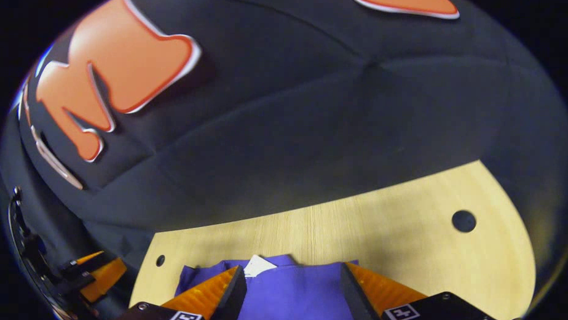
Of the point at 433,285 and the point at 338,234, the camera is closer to the point at 433,285.
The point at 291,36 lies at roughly 16 cm from the camera.
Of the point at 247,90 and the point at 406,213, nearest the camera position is the point at 247,90.
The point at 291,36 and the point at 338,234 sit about 38 cm from each other.
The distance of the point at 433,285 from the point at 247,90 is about 41 cm.
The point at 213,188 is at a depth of 37 cm.
